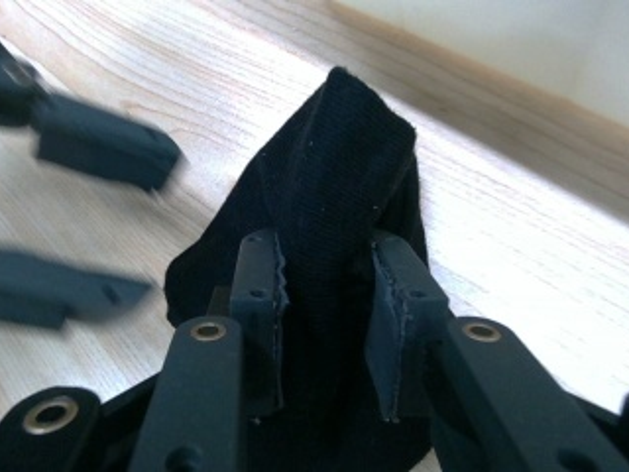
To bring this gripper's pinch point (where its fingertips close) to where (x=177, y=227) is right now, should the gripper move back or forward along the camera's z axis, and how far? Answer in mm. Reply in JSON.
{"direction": "forward", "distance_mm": 46}

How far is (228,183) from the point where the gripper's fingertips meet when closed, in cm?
6.1

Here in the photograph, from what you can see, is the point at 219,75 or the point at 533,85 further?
the point at 219,75

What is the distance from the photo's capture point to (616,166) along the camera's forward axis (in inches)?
4.91

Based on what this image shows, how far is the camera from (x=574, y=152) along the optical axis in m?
0.129

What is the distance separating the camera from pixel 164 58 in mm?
186

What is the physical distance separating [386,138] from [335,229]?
0.92 inches

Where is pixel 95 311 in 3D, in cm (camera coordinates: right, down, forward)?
(-5.2, 1.8, 9.7)

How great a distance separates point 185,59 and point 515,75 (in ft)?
0.426

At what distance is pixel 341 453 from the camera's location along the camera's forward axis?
97mm

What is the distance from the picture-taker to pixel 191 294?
5.06 inches

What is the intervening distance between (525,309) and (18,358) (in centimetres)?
18.2

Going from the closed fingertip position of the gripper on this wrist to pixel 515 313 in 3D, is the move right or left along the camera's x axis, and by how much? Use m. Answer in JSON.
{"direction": "right", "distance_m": 0.054}

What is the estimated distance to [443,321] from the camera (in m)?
0.074

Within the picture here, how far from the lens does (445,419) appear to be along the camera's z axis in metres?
0.068

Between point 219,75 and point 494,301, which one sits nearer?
point 494,301

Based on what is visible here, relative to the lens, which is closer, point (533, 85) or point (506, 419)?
point (506, 419)

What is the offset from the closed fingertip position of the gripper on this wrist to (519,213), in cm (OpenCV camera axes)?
(5.8, -1.3, 1.5)

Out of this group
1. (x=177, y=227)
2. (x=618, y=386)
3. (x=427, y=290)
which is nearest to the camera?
(x=427, y=290)

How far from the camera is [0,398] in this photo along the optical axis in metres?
0.158

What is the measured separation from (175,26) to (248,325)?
169 millimetres

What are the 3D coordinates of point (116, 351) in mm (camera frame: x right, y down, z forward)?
(-72, 42, 150)

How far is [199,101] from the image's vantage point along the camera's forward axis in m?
0.173

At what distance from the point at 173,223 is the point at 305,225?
8.7 centimetres

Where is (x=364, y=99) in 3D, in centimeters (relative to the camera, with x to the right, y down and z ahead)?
(1.1, -2.9, 9.3)

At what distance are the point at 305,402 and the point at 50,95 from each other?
0.102m

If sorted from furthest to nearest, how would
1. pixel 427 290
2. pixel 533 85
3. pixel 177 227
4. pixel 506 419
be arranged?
pixel 177 227
pixel 533 85
pixel 427 290
pixel 506 419
